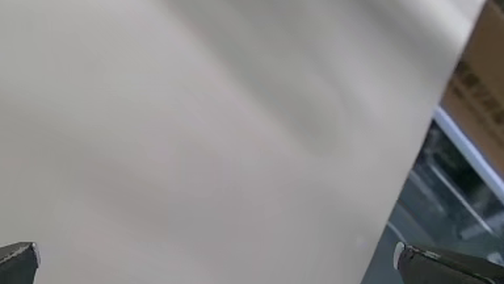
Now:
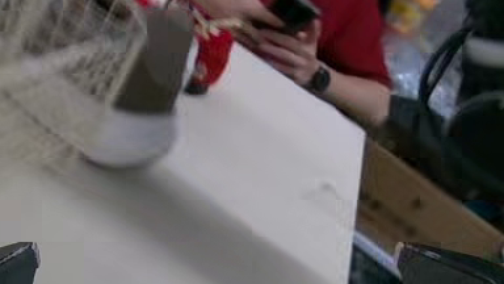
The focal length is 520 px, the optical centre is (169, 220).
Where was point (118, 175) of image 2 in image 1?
out of view
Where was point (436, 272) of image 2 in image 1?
on the gripper
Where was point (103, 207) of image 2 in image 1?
out of view
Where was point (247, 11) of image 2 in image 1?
out of view
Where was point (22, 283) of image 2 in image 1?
on the gripper
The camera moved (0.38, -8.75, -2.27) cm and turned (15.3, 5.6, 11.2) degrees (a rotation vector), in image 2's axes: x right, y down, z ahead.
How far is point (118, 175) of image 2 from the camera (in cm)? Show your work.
Same point in image 1: out of view, so can't triangulate
Estimated depth ≈ 33.6 cm
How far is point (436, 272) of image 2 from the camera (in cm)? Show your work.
Same point in image 1: it moves with the camera, so can't triangulate
Estimated depth ≈ 8.9 cm
